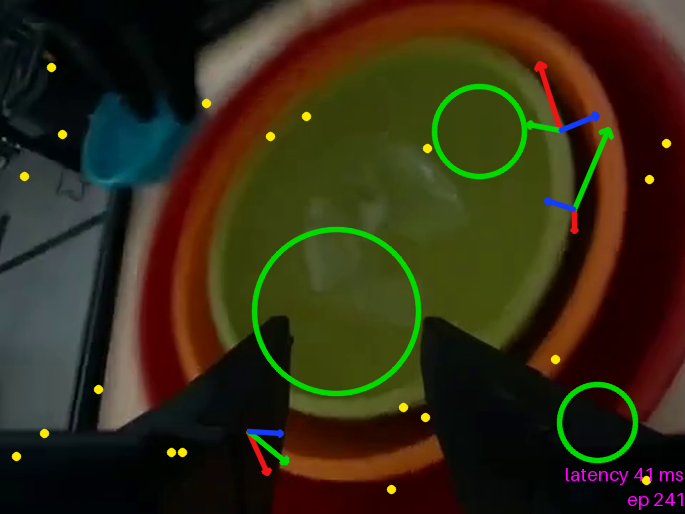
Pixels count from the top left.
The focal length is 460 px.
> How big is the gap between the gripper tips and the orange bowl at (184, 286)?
Approx. 17.1cm
